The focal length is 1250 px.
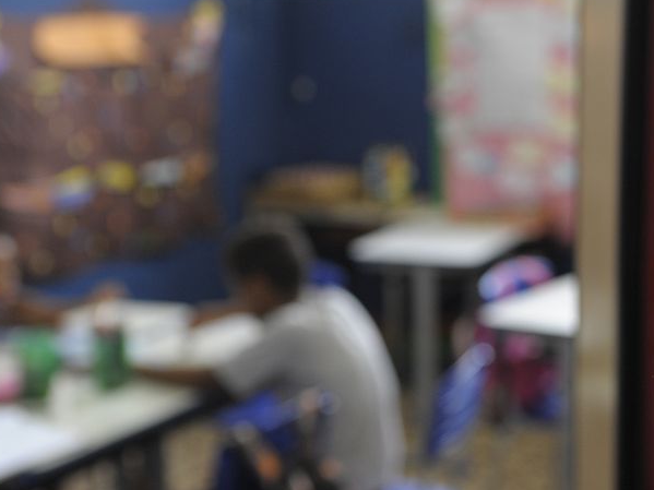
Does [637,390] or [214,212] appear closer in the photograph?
[637,390]

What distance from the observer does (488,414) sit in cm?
458

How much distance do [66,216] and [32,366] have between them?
203 centimetres

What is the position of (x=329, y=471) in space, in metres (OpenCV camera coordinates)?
(0.00, 0.51, 2.81)

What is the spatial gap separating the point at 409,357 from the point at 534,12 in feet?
5.50

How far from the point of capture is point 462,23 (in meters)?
5.60

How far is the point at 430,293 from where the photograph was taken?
4969 mm

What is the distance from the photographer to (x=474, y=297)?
18.4 feet

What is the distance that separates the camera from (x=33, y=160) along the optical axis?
15.6ft

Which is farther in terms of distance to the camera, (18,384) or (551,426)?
(551,426)

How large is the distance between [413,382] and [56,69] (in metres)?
2.14

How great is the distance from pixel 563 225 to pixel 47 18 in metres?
2.34

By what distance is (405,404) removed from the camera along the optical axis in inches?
217

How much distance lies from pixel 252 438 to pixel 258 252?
2.18ft

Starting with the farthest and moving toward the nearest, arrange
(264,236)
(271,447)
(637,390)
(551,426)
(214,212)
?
(214,212), (551,426), (264,236), (271,447), (637,390)

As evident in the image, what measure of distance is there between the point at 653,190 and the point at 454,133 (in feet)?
13.0

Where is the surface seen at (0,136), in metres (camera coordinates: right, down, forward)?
(-1.20, -0.40, 4.64)

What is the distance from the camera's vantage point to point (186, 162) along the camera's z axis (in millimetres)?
5617

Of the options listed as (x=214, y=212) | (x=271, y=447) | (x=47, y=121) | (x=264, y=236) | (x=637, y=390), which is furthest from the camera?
(x=214, y=212)

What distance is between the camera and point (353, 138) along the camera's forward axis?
624cm

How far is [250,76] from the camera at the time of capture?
612 centimetres

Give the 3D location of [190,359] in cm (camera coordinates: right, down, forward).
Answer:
(-36, 30, 331)

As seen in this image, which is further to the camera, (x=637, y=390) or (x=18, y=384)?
(x=18, y=384)
